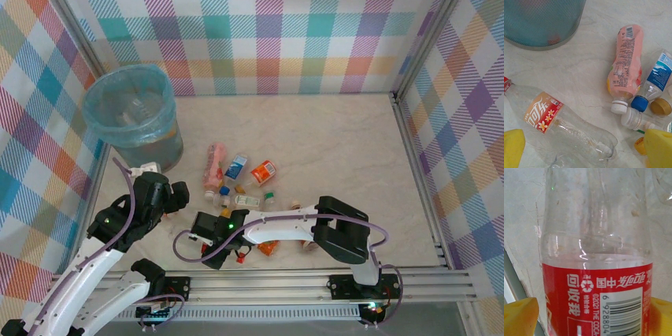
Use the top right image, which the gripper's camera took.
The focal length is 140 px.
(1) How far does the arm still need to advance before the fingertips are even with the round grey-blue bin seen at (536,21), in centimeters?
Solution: 19.5 cm from the fingertips.
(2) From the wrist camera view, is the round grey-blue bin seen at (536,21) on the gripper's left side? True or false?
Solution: true
